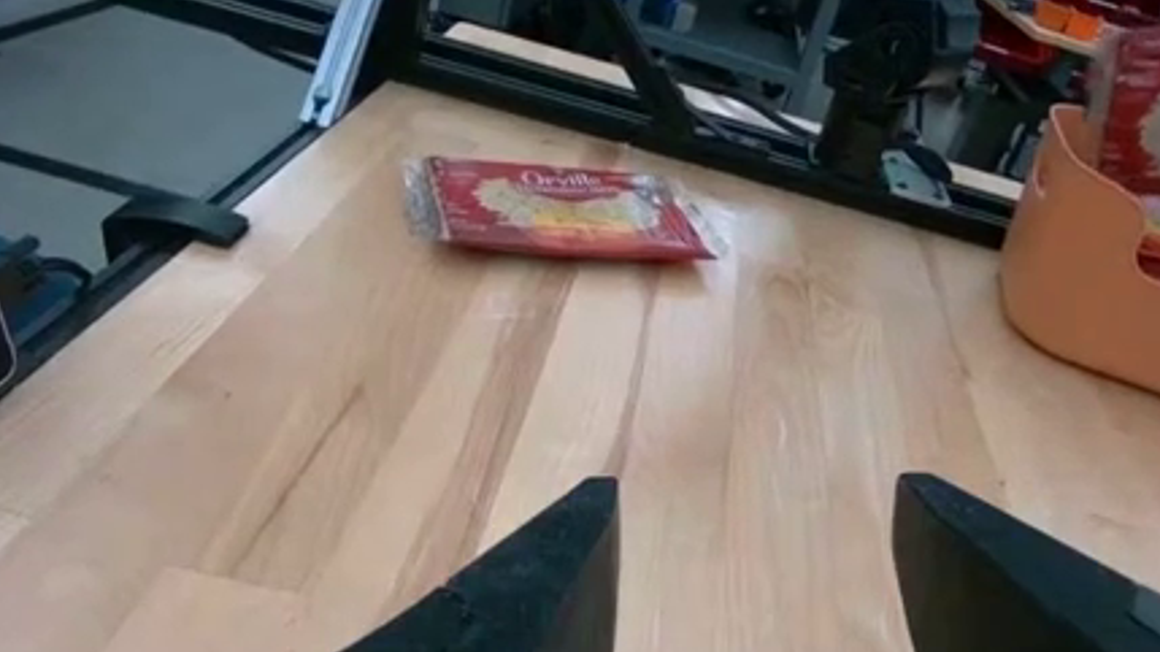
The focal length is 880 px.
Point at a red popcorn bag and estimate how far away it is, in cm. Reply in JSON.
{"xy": [506, 206], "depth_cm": 49.5}
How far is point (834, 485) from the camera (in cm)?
39.6
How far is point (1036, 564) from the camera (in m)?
0.078
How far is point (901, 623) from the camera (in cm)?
33.8
